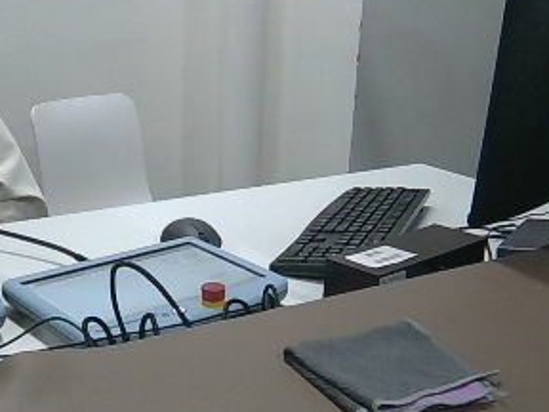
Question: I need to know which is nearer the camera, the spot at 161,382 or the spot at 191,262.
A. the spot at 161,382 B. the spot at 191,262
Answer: A

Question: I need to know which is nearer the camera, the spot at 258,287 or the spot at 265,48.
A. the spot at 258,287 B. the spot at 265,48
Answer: A

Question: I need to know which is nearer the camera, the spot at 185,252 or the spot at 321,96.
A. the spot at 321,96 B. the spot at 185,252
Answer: B

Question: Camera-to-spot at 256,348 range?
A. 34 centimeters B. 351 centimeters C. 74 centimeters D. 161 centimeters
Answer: C

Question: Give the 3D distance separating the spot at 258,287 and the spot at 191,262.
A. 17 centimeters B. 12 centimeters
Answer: B

